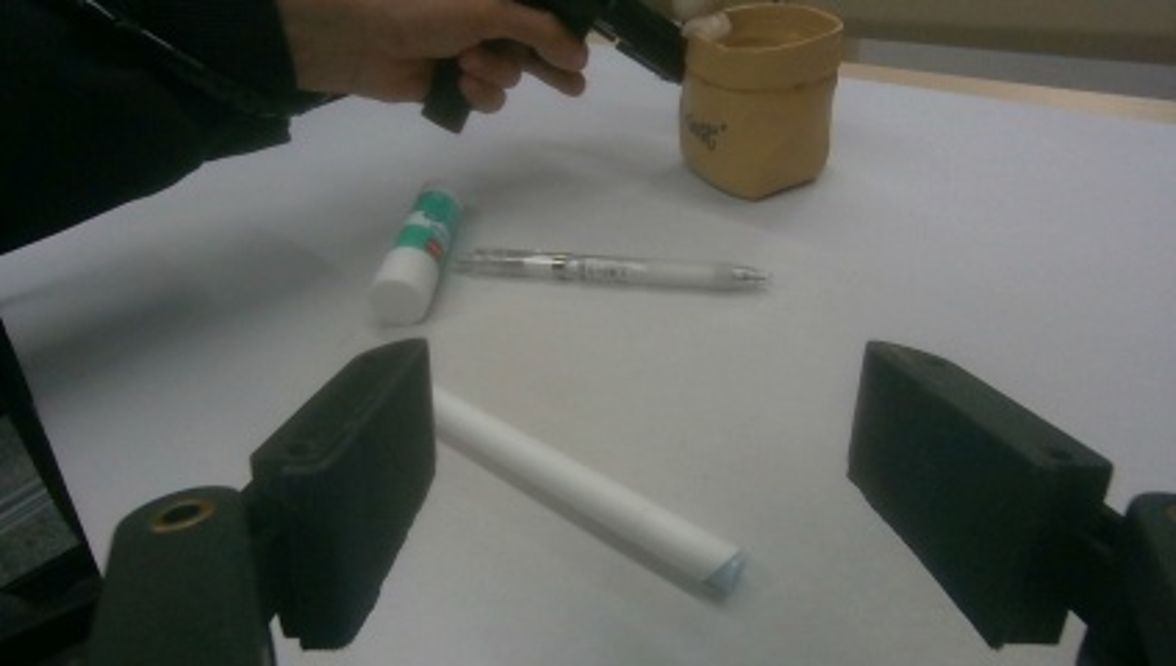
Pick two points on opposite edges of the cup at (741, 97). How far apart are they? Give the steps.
Actual span ≈ 7.3 cm
Edge pixels: (684, 90), (830, 110)
Apparent span = sqrt((830 - 684)^2 + (110 - 90)^2) = 147 px
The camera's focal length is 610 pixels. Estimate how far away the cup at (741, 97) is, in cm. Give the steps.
Depth = focal length * actual span / apparent span = 610 * 7.3 / 147 = 30.3 cm
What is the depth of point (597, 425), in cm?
21.4
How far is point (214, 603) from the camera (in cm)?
4.9
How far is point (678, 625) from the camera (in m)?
0.158
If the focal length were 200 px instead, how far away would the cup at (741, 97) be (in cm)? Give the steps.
Depth = focal length * actual span / apparent span = 200 * 7.3 / 147 = 9.9 cm
